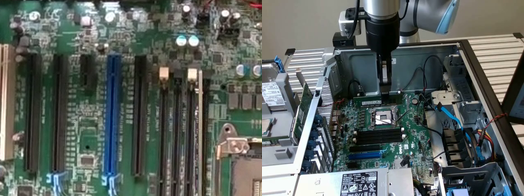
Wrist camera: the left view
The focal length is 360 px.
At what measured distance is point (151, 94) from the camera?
275mm

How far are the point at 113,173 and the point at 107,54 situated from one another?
9.2cm

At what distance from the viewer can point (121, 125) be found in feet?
0.905

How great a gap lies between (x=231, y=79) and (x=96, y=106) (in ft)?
0.346

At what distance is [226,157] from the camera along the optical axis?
0.263 metres

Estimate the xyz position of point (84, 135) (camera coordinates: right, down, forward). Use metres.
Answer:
(-0.035, 0.030, 0.279)

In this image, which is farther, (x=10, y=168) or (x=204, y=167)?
(x=10, y=168)

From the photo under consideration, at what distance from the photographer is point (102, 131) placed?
278mm

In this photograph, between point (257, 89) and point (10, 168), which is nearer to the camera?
point (257, 89)

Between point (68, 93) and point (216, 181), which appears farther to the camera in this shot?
point (68, 93)

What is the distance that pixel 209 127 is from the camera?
0.267 metres

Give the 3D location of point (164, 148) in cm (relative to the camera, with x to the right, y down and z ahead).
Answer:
(2.6, 3.9, 26.9)

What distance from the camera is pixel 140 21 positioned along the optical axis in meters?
0.281

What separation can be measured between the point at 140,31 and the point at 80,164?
11.3 centimetres

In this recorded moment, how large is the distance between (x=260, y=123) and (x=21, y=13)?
0.204 meters

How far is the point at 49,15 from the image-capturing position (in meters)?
0.290

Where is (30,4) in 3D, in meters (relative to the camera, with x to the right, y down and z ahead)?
(-0.077, -0.073, 0.292)

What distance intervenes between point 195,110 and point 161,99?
2.7 centimetres

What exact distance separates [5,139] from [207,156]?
5.94 inches

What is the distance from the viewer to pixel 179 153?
26.7cm

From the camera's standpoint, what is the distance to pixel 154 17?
27.9cm
